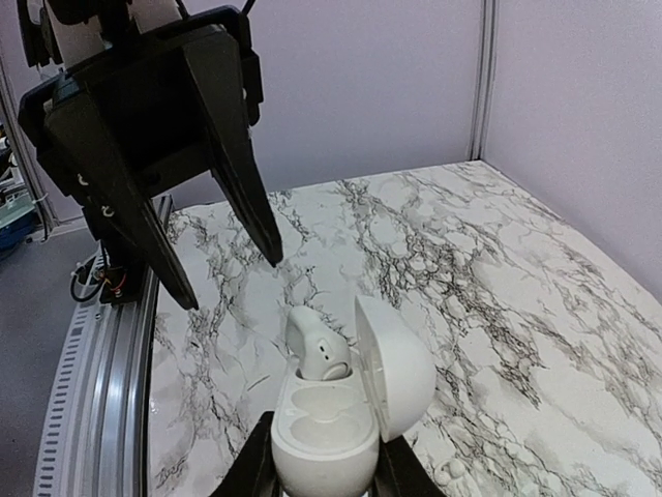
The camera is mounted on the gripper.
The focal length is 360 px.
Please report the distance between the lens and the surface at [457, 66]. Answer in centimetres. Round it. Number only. 70
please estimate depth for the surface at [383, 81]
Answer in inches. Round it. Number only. 27
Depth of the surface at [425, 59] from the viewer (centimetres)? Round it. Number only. 67
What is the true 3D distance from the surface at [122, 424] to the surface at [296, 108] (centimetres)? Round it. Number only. 60
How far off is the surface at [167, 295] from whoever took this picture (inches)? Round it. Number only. 18
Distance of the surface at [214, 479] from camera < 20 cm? No.
